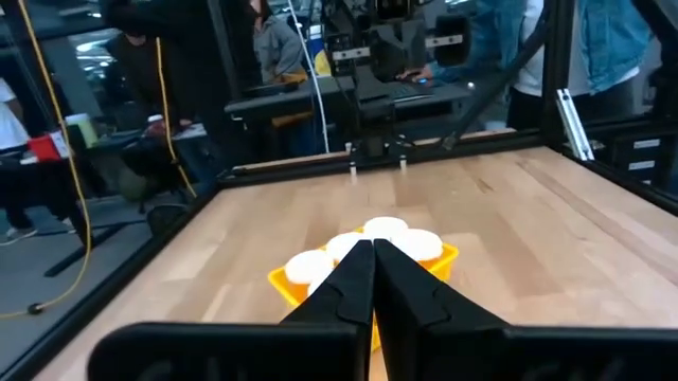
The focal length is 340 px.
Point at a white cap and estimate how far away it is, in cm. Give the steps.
Position in the image: (311, 264)
Opposite edges: (287, 277), (328, 255)
Span in the image = sqrt((328 - 287)^2 + (277 - 255)^2) = 47 px
True span ≈ 4.2 cm
Distance from the camera = focal length * true span / span in the image = 340 * 4.2 / 47 = 30.4 cm
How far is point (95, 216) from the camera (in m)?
3.433
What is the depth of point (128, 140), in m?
2.277
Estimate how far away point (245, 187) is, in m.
0.763
